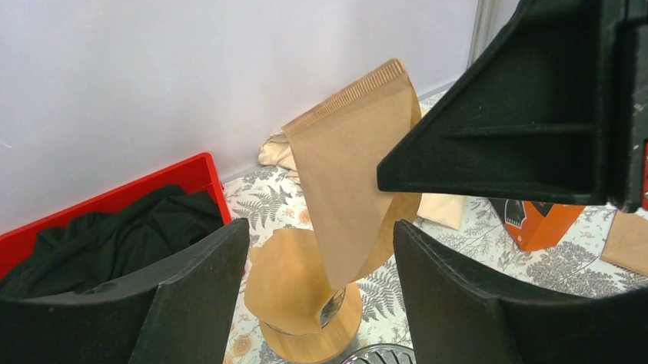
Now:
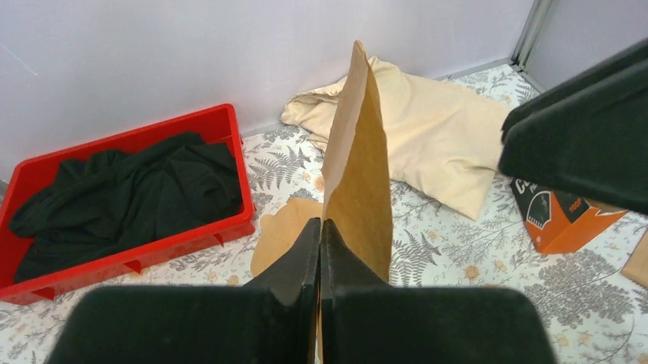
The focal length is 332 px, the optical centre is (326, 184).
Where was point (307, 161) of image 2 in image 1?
[288, 197]
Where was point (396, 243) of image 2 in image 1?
[386, 264]
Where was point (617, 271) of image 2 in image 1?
[597, 257]
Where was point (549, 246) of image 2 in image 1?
[530, 243]
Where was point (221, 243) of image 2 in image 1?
hidden
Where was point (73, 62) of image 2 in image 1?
[48, 131]
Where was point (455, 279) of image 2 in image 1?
hidden
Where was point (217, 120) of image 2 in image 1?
[195, 169]
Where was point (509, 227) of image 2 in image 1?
[490, 232]
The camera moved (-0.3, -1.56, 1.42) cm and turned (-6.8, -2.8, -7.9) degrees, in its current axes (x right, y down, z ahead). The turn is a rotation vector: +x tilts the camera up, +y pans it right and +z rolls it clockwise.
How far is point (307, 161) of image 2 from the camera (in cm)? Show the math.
In image 1: (288, 197)
Lens distortion: small
Corrected for the turn = (288, 197) rotated by (6.8, 2.8, 7.9) degrees = (306, 153)
Shift in y = 153 − 161 = -8 px, too small to triangulate
Depth by eye ≈ 66.4 cm
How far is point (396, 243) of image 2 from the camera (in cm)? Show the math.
In image 1: (386, 264)
Lens distortion: small
Corrected for the turn = (386, 264) rotated by (6.8, 2.8, 7.9) degrees = (393, 232)
Shift in y = 232 − 243 = -11 px
Pixels from centre = 232 − 184 = 48 px
Depth = (focal length × move down − pixels from centre × move ahead) ÷ shift = (332 × (-1.56) − 48 × 1.42) ÷ (-11) = (-517.92 − 68.16) ÷ (-11) = -586.08 ÷ (-11) = 53.3 cm
